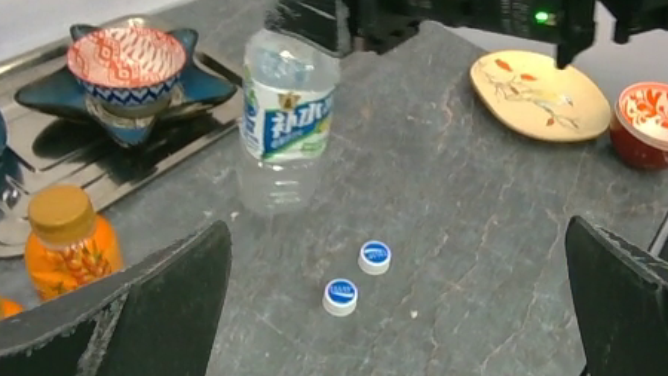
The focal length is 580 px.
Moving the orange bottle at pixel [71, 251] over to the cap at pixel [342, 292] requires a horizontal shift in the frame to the right.
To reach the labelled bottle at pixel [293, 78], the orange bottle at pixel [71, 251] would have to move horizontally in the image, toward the right.
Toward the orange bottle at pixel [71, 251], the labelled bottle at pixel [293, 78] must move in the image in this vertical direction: down.
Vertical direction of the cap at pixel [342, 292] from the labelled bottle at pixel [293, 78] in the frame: down
